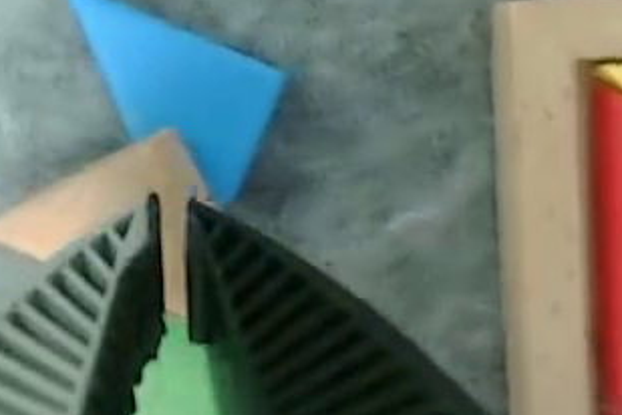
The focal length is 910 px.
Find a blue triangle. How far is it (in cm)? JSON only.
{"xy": [174, 79], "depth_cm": 13.3}
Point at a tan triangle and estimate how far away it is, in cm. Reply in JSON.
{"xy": [115, 184], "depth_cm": 12.8}
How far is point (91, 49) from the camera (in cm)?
14.0
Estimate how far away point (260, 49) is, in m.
0.14
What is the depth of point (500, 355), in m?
0.15
